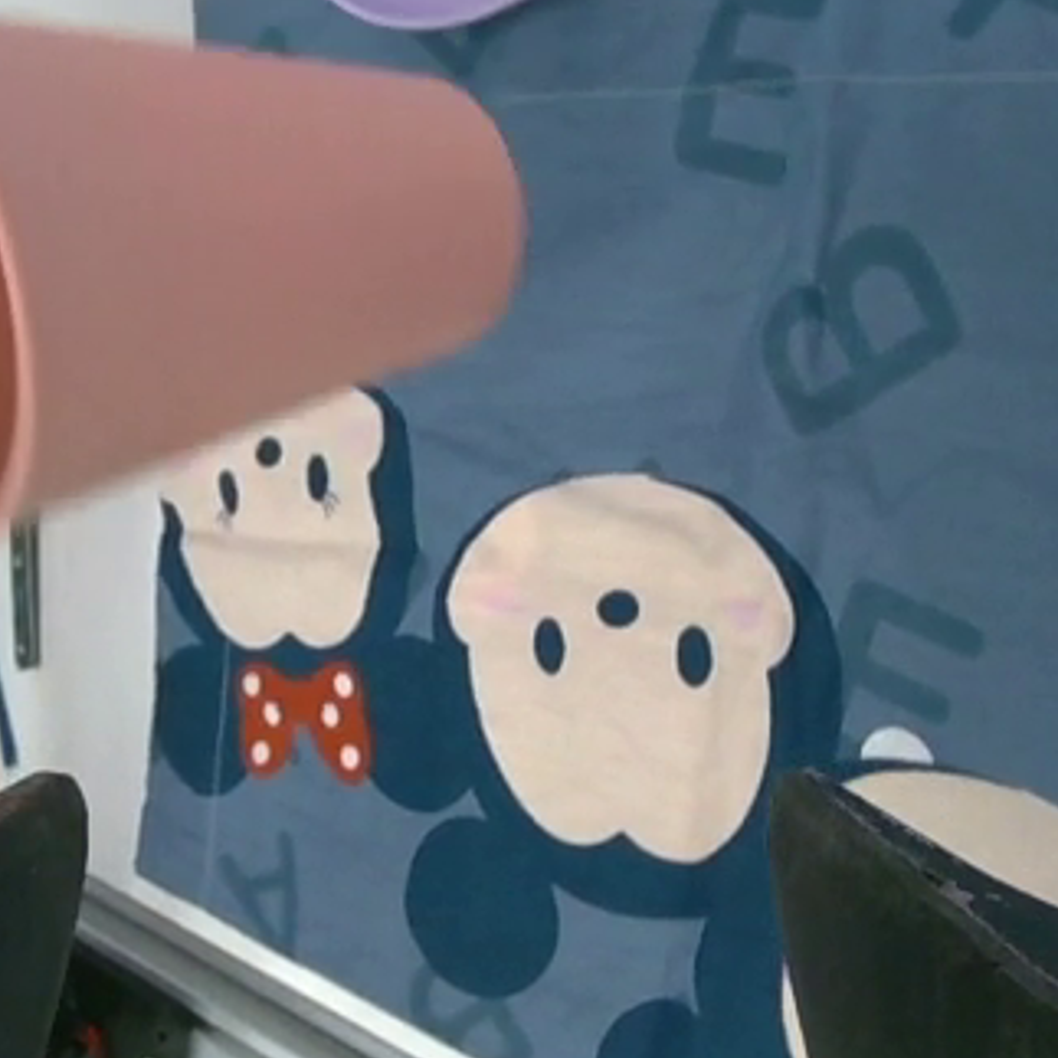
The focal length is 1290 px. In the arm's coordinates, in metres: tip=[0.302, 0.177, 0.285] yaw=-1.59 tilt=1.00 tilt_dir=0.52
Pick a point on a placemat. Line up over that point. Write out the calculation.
Placemat: pixel (981, 407)
Spot straight below the gripper: (1030, 637)
Gap right in the image ~ -0.015 m
Gap up in the image ~ 0.065 m
Image right, in the arm's axes = (cos(yaw), sin(yaw)) = (cos(-1.59), sin(-1.59)) = (-0.019, -1.000)
Image up, in the arm's axes = (-sin(yaw), cos(yaw)) = (1.000, -0.019)
Move = gap right * image right + gap up * image up = -0.015 * (-0.019, -1.000) + 0.065 * (1.000, -0.019) = (0.065, 0.014) m
Target = tip + move = (0.302, 0.177) + (0.065, 0.014) = (0.367, 0.191) m
Length of the move = sqrt(0.065**2 + 0.014**2) = 0.066 m
Already lined up (within 0.02 m)? 0.066 >= 0.02, so no
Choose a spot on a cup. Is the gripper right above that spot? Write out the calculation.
Cup: pixel (178, 260)
Spot straight below the gripper: (1030, 637)
Gap right in the image ~ -0.071 m
Gap up in the image ~ 0.074 m
Image right, in the arm's axes = (cos(yaw), sin(yaw)) = (cos(-1.59), sin(-1.59)) = (-0.019, -1.000)
Image up, in the arm's axes = (-sin(yaw), cos(yaw)) = (1.000, -0.019)
Move = gap right * image right + gap up * image up = -0.071 * (-0.019, -1.000) + 0.074 * (1.000, -0.019) = (0.075, 0.070) m
Target = tip + move = (0.302, 0.177) + (0.075, 0.070) = (0.377, 0.247) m
Length of the move = sqrt(0.075**2 + 0.070**2) = 0.103 m
Lined up (within 0.02 m)? 0.103 >= 0.02, so no
